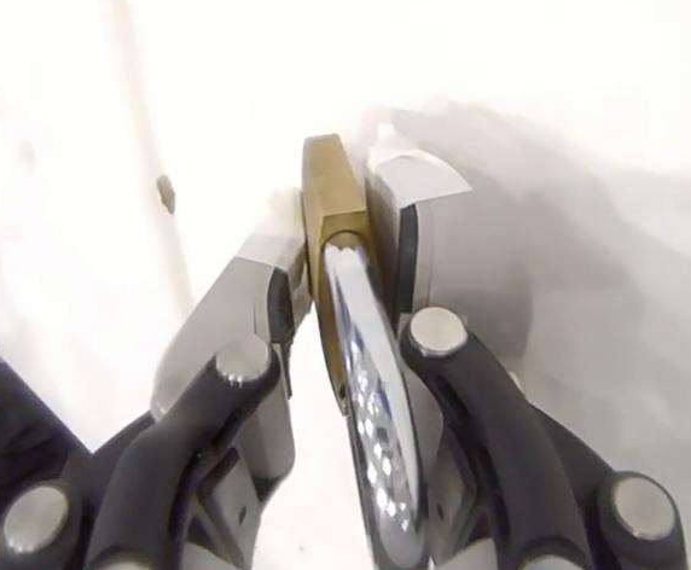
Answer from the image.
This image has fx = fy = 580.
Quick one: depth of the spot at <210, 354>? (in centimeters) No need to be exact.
9 cm
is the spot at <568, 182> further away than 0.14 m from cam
nope
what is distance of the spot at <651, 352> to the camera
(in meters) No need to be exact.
0.10 m
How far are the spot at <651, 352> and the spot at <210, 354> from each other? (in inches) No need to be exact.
3 in
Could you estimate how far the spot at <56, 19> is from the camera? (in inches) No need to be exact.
8 in
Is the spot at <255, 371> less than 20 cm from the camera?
yep
